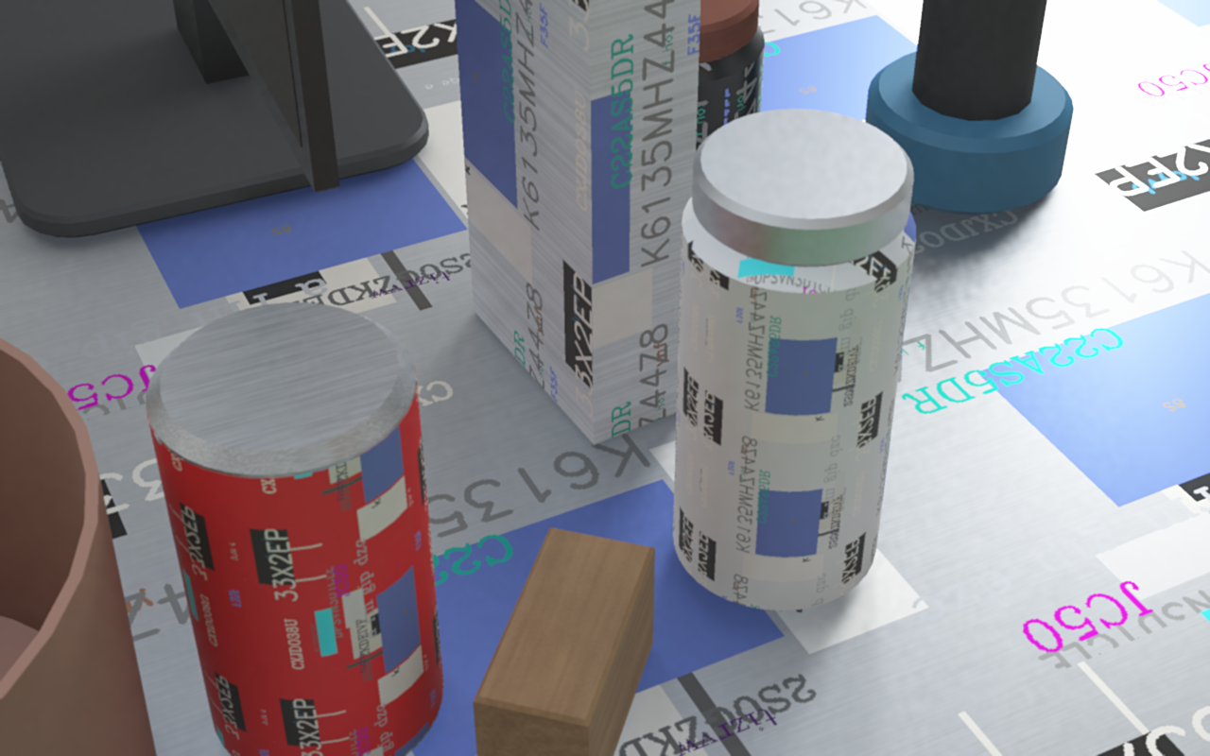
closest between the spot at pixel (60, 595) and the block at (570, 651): The spot at pixel (60, 595)
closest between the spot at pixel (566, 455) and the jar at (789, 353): The jar at (789, 353)
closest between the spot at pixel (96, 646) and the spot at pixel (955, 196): The spot at pixel (96, 646)
